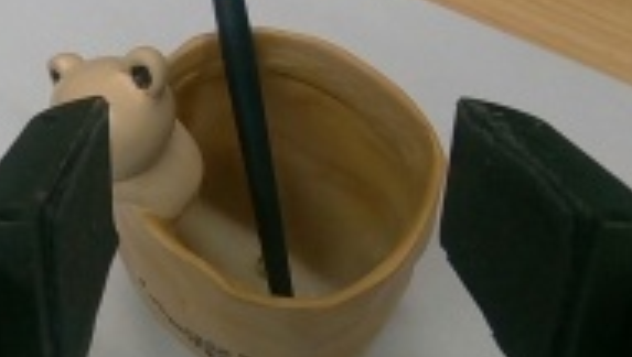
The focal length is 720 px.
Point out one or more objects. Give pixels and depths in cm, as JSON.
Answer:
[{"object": "thin dark-handled paintbrush", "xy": [236, 54], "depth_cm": 14.9}]

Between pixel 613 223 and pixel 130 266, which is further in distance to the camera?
pixel 130 266

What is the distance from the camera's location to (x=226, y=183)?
202 mm

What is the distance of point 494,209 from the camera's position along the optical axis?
9.6 centimetres

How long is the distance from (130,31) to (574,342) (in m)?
0.237

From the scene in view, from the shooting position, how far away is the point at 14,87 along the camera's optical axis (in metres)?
0.266

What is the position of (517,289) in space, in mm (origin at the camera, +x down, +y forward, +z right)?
(13, 92, 24)

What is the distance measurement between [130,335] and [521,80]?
16.5cm

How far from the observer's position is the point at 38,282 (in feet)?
0.231

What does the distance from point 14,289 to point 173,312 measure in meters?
0.112

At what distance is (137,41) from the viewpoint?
0.915ft

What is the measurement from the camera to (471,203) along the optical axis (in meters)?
0.102

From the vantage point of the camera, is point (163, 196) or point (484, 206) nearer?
point (484, 206)

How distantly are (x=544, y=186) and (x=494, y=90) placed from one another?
19.3 centimetres

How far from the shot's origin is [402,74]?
10.76 inches

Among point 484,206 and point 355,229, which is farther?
point 355,229

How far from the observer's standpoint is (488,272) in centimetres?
9.8

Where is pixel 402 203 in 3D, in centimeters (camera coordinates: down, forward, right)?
(0.6, 19.6, 2.2)
